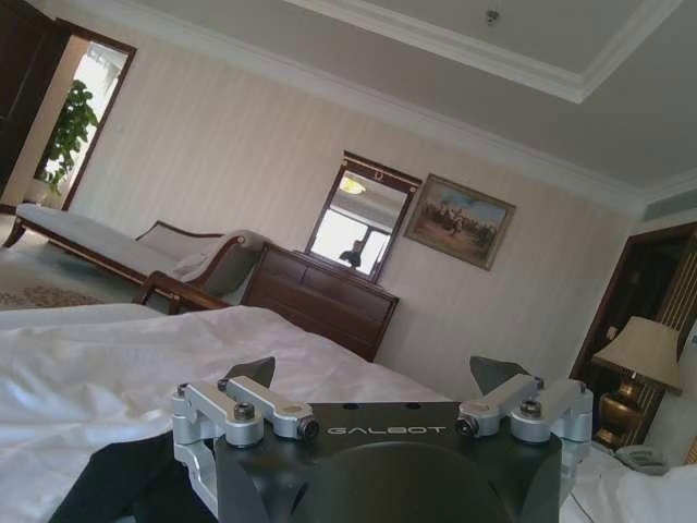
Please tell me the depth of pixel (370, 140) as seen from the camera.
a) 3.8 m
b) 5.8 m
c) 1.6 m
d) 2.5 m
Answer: a
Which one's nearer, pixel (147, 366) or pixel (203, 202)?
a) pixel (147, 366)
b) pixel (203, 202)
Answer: a
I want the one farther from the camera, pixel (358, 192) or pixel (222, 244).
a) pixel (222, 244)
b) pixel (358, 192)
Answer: b
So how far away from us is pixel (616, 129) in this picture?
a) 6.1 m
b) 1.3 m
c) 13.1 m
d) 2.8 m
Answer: d
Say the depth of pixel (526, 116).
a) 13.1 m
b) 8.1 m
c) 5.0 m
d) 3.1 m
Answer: d
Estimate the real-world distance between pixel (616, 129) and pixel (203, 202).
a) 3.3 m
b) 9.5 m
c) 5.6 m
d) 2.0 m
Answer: a
